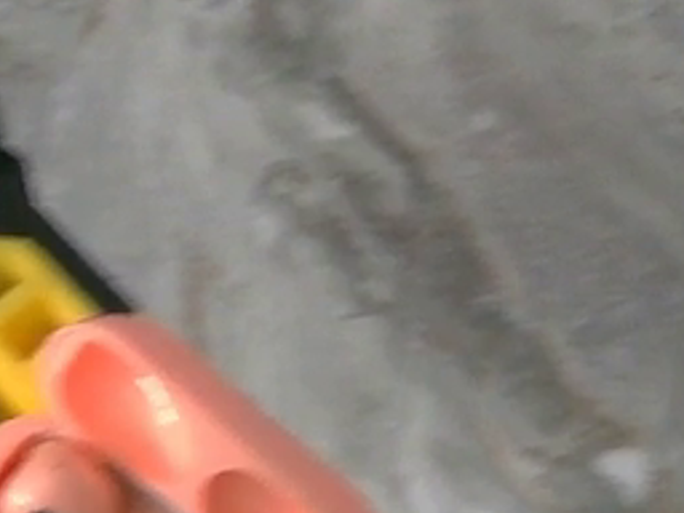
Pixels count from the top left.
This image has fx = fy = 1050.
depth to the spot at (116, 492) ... 15.0 centimetres.
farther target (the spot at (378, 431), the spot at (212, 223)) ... The spot at (212, 223).
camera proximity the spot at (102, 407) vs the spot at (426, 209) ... The spot at (102, 407).
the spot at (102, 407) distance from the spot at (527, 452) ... 28.3 centimetres.
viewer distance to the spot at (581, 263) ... 44.5 centimetres.
